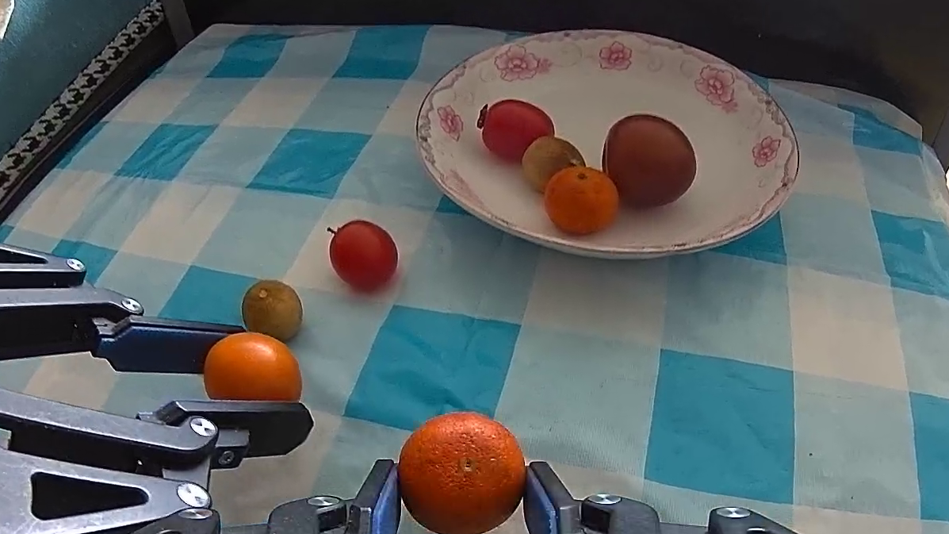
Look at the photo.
After rotating the image 360 degrees, is the dull olive-brown fruit at (549, 154) on the left or right of the glossy red fruit at (365, 251)? Return JSON.
Answer:
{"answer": "right"}
Which way would a fan aimed from the glossy red fruit at (365, 251) at the dull olive-brown fruit at (549, 154) push the air, left or right as seen by the camera? Return JSON.
Answer:
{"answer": "right"}
